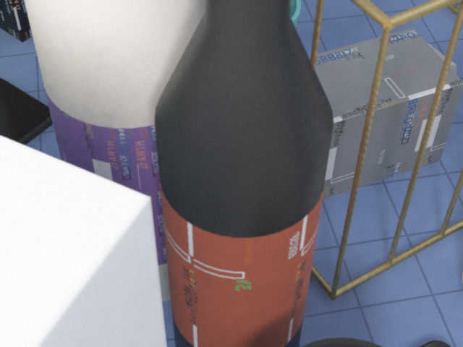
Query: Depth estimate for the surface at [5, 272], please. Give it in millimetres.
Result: 157
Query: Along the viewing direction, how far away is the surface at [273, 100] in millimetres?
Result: 286
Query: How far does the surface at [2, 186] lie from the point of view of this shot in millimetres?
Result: 173
